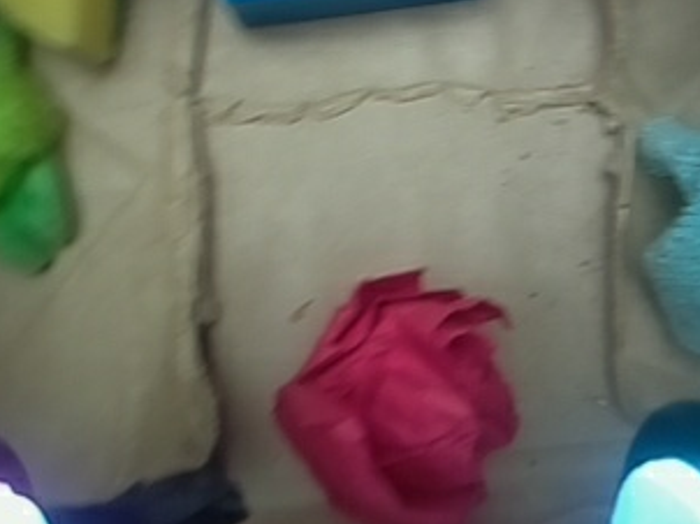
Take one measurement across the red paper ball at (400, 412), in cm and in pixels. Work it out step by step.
True size ≈ 5.0 cm
Opposite edges: (339, 512), (473, 297)
Size in the image = sqrt((473 - 339)^2 + (512 - 297)^2) = 253 px
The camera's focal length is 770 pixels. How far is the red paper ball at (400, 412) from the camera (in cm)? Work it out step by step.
Distance from the camera = focal length * true size / size in the image = 770 * 5.0 / 253 = 15.2 cm
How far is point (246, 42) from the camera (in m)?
0.186
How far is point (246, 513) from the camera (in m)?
0.183
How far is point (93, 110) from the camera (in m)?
0.184
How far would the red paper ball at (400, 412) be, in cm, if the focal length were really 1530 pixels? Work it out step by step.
Distance from the camera = focal length * true size / size in the image = 1530 * 5.0 / 253 = 30.2 cm
